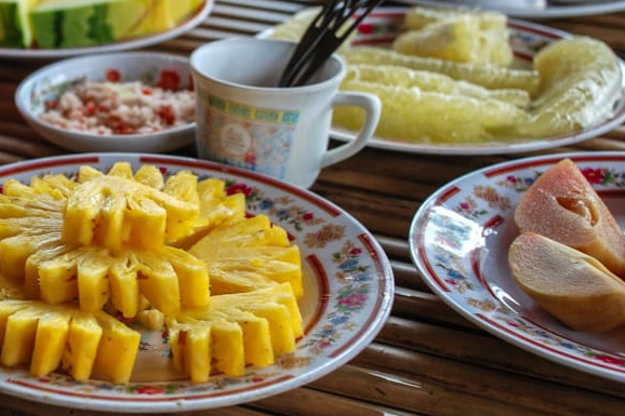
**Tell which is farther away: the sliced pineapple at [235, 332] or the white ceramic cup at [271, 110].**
the white ceramic cup

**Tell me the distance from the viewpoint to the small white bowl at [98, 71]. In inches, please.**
roughly 37.4 in

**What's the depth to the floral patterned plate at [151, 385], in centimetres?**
roughly 64.5 cm

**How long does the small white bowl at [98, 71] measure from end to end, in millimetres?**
roughly 101 mm

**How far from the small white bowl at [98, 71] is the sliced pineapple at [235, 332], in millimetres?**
roughly 333 mm

